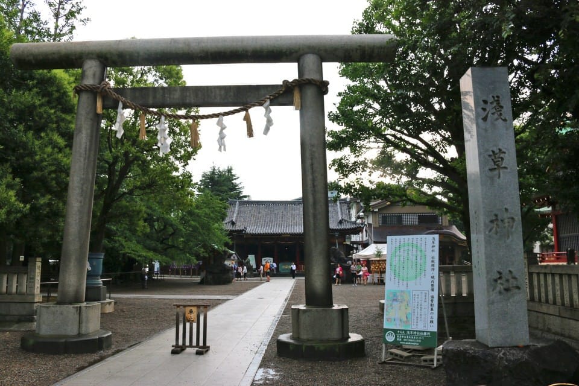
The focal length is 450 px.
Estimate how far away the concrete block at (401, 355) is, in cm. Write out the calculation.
Endpoints: (388, 350), (410, 357)
Physical span ≈ 36.7 cm
Span in the image = √((410 − 388)² + (357 − 350)²) = 23 px
Depth = focal length × physical span / span in the image = 450 × 36.7 / 23 = 718.0 cm
